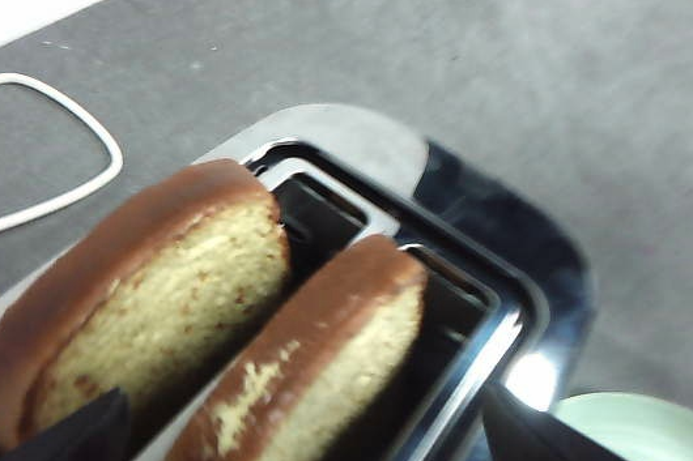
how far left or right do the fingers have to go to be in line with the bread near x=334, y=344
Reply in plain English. The left-right offset of the bread near x=334, y=344 with respect to the end effector is 0.2 inches to the right.
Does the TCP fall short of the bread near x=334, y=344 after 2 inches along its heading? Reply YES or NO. NO
